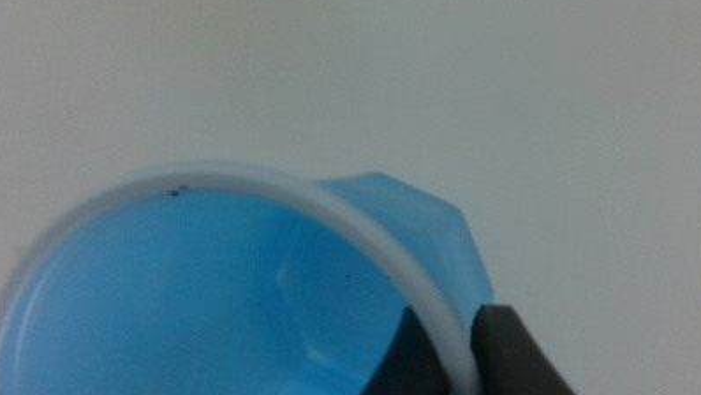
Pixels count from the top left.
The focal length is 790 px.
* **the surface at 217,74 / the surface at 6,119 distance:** 2.6 inches
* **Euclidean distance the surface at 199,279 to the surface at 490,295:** 3.2 inches
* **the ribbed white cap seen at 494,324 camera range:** not visible
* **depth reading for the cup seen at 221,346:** 7.7 inches
